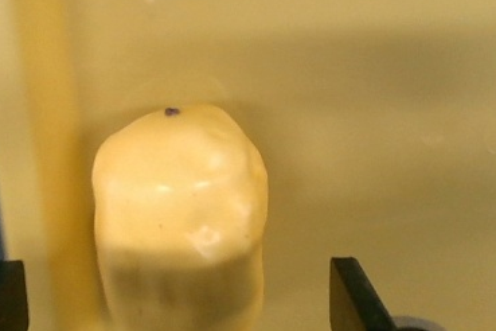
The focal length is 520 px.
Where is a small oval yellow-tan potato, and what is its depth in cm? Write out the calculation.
Location: (179, 178)
Opposite edges: (94, 227), (264, 227)
Span in the image = 264 − 94 = 170 px
Actual span ≈ 5.5 cm
Depth = focal length × actual span ÷ span in the image = 520 × 5.5 ÷ 170 = 16.8 cm
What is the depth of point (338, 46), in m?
0.197
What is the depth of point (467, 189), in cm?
21.6
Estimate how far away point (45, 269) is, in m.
0.187
